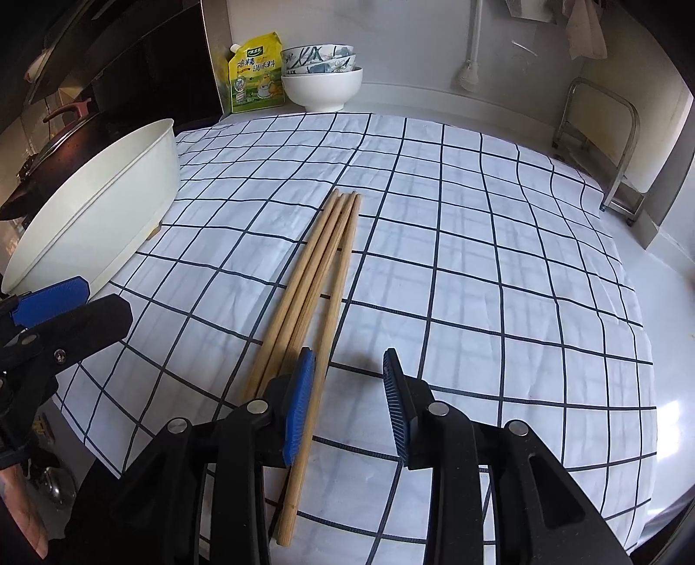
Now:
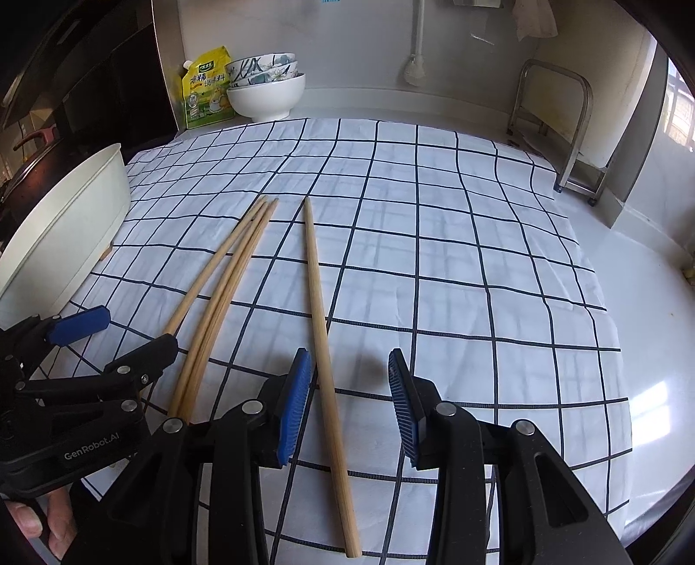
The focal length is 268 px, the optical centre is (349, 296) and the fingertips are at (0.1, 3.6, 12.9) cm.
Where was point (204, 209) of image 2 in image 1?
[275, 195]
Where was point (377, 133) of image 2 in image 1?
[443, 136]
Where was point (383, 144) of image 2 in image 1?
[449, 148]
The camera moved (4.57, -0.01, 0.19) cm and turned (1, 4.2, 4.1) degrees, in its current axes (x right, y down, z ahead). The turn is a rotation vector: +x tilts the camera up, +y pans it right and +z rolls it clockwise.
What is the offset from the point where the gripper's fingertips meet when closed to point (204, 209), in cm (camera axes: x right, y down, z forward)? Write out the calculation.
In image 1: (275, 195)
Lens distortion: too large to triangulate
Depth ≈ 21.2 cm
Right of the camera ≈ -13.3 cm
Down from the camera ≈ -8.0 cm
From the fingertips = (right, down, depth) − fingertips = (-13.3, -8.0, 21.2) − (0.1, 3.6, 12.9) = (-13.4, -11.6, 8.3) cm
Between the fingers? no
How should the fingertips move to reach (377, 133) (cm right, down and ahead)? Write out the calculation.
In image 1: (443, 136)
Lens distortion: too large to triangulate
Depth ≈ 27.1 cm
Right of the camera ≈ 3.3 cm
Down from the camera ≈ -19.1 cm
From the fingertips = (right, down, depth) − fingertips = (3.3, -19.1, 27.1) − (0.1, 3.6, 12.9) = (3.2, -22.7, 14.2) cm
Between the fingers? no
